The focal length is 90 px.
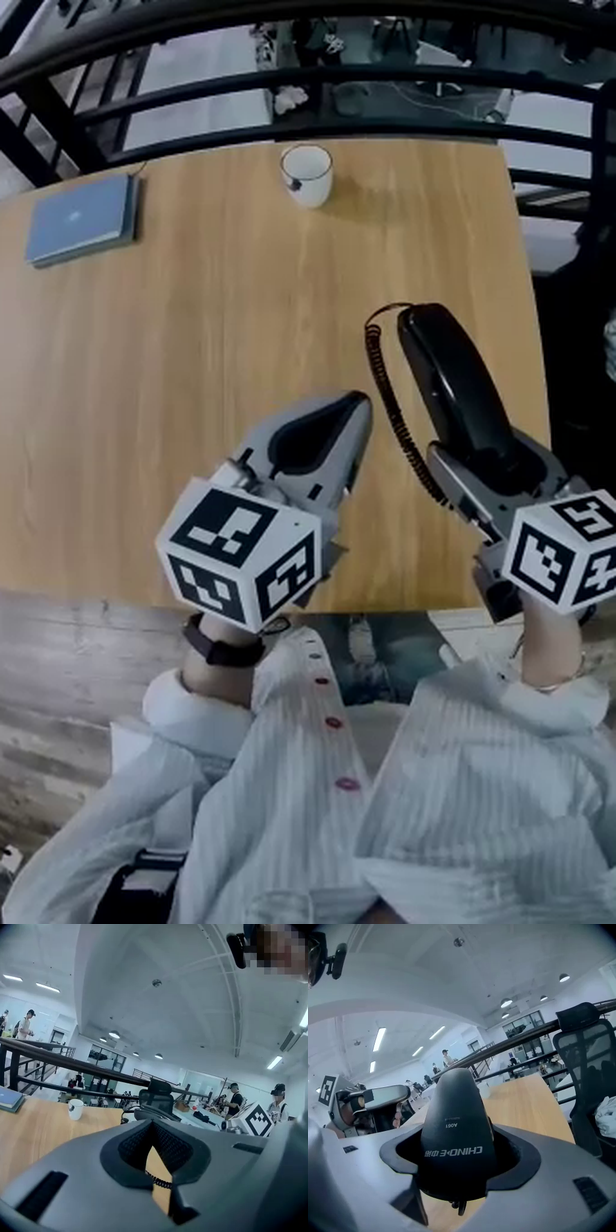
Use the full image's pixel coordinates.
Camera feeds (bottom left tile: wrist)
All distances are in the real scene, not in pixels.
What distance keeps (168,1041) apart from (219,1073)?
11.274ft

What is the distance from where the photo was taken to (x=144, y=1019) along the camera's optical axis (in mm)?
3605

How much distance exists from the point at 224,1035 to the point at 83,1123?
4.590 m

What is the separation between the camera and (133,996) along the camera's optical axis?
2.347 m

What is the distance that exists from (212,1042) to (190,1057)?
1.661 meters

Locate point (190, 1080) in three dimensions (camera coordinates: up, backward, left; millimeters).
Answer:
(-145, -5891, -2478)

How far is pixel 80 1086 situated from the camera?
198.90 inches

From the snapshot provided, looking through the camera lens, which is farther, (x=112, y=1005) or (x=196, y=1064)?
(x=196, y=1064)

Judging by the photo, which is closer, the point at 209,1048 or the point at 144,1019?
the point at 144,1019

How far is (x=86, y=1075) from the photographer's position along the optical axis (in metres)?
5.415

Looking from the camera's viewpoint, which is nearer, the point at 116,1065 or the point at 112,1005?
the point at 112,1005

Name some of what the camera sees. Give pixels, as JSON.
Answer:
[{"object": "cord", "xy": [161, 1181]}]

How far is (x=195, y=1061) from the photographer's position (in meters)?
5.187

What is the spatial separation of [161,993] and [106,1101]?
5672 millimetres

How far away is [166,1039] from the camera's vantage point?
4.911 m

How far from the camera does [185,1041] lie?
4604mm

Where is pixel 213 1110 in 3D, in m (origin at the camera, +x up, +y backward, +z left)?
(-0.909, -2.211, -1.659)

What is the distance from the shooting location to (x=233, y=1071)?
160.52 inches
